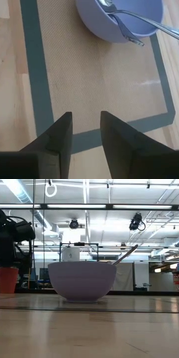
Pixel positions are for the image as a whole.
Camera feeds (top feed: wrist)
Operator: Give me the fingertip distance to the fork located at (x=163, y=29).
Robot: 0.203 m
